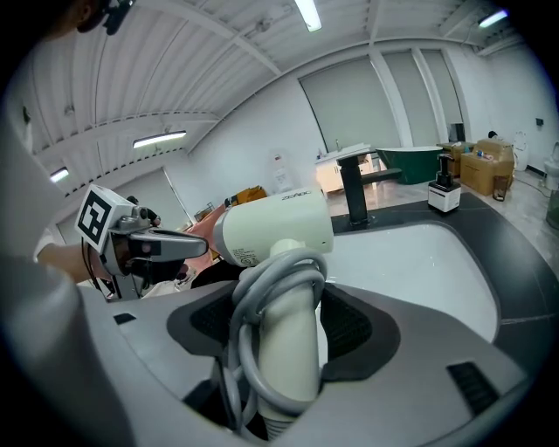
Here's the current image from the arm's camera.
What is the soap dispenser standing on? The soap dispenser is on the black countertop.
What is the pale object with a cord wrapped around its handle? A hair dryer
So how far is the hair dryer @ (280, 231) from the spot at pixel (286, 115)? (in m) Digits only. 3.23
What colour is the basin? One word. White
